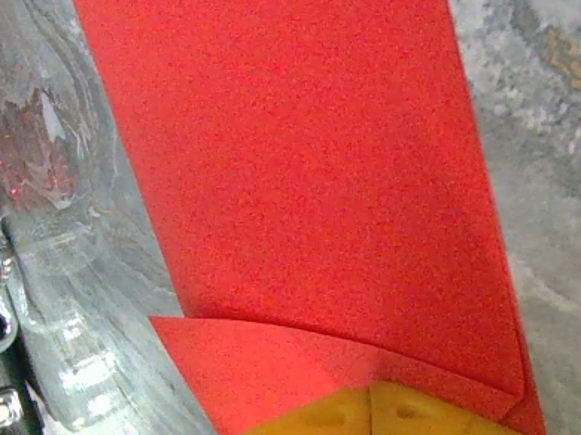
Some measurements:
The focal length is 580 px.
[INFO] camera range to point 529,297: 6.3 centimeters
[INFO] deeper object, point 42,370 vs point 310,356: point 42,370
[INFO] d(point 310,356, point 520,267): 5.3 centimeters
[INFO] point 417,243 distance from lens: 7.5 centimeters
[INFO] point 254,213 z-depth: 11.0 centimeters
